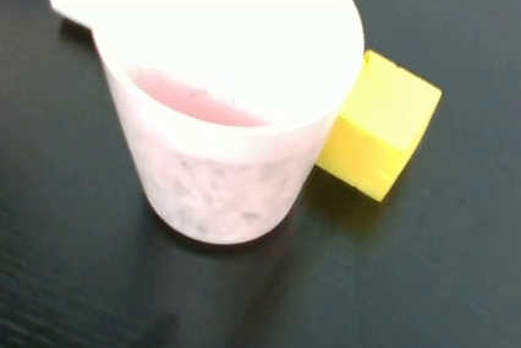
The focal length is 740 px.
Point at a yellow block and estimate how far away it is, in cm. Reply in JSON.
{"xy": [379, 125], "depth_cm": 29.4}
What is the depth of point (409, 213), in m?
0.323
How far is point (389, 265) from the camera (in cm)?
31.0
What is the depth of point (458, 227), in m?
0.326
